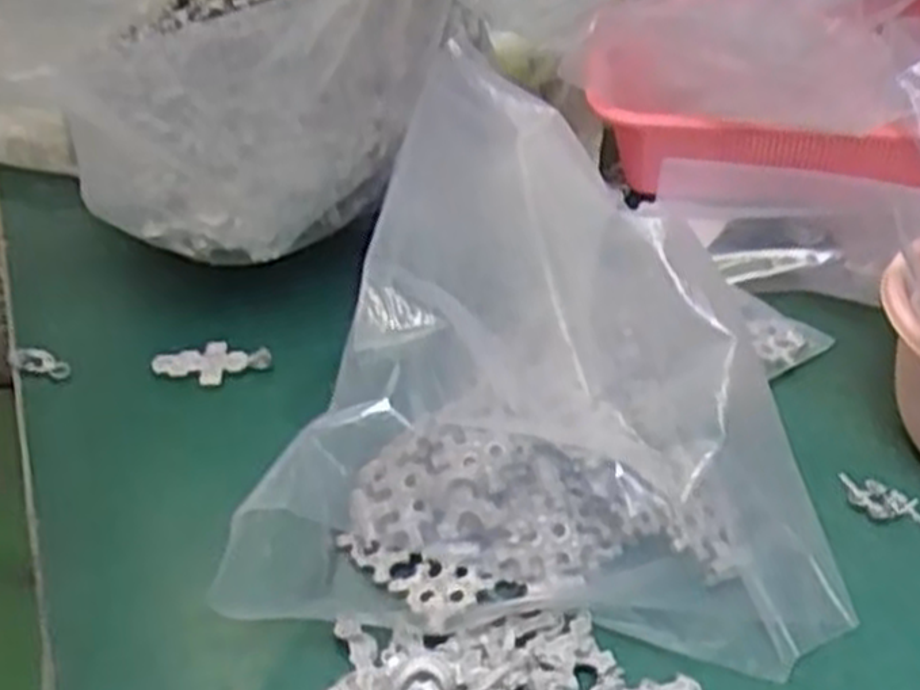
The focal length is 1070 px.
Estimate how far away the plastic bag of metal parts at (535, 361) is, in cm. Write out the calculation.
Endpoints: (209, 593), (849, 593)
Real size ≈ 31.2 cm
Apparent size = 849 - 209 = 640 px
Distance = focal length · real size / apparent size = 1070 · 31.2 / 640 = 52.2 cm
